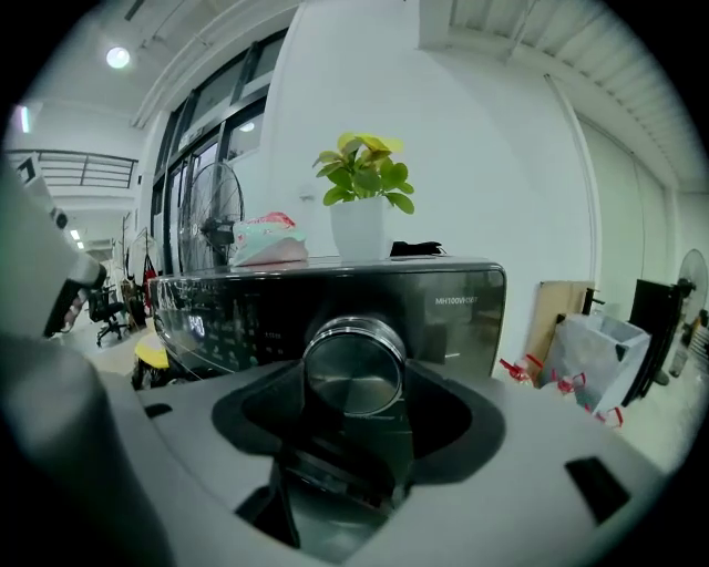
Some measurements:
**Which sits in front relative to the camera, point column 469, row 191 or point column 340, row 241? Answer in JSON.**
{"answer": "point column 340, row 241"}

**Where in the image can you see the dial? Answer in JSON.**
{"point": [352, 364]}

